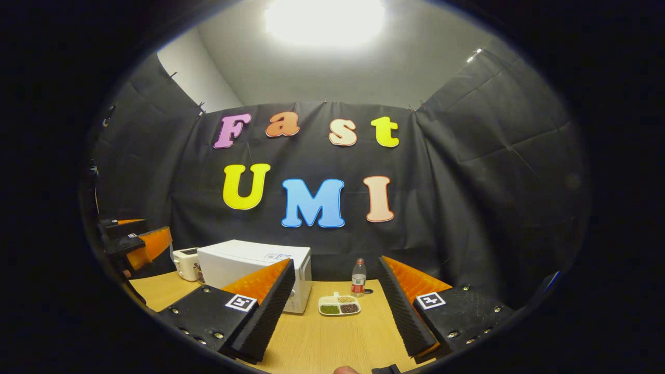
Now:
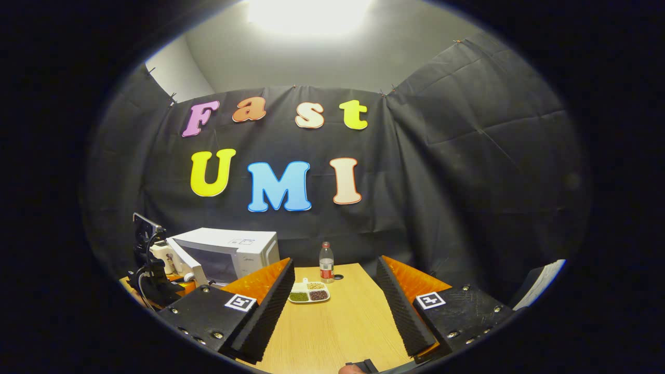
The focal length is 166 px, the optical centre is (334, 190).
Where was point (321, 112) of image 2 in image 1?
[353, 129]
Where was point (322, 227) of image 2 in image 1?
[355, 244]
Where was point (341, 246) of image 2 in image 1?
[372, 262]
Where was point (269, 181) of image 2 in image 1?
[303, 197]
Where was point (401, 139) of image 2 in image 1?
[432, 157]
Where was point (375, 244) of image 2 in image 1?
[405, 261]
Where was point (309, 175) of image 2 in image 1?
[343, 193]
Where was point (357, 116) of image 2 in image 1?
[389, 133]
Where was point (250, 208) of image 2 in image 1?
[284, 223]
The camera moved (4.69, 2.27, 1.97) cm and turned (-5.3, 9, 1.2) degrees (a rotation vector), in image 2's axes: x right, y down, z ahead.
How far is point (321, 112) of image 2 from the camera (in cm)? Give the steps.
Same point in image 1: (353, 129)
Lens distortion: too large to triangulate
Estimated depth ≈ 99.1 cm
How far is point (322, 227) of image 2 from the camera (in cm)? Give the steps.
Same point in image 1: (355, 244)
Lens distortion: too large to triangulate
Estimated depth ≈ 88.0 cm
